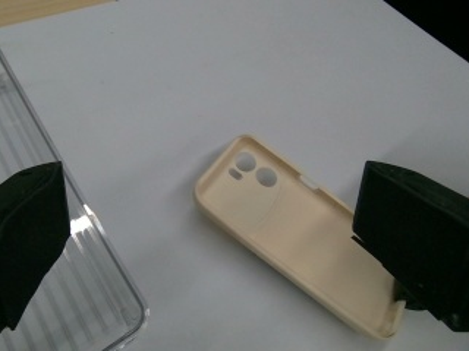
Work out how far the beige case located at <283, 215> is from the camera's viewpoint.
Close to 269 mm.
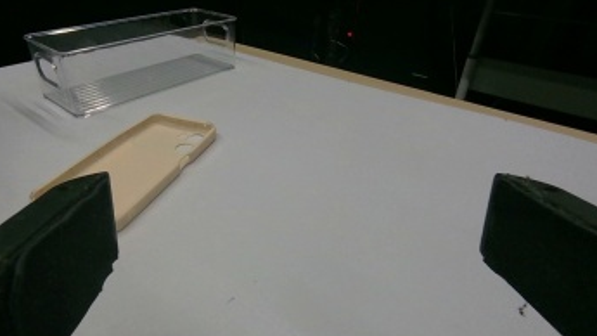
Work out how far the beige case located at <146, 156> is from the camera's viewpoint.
Close to 347 mm.
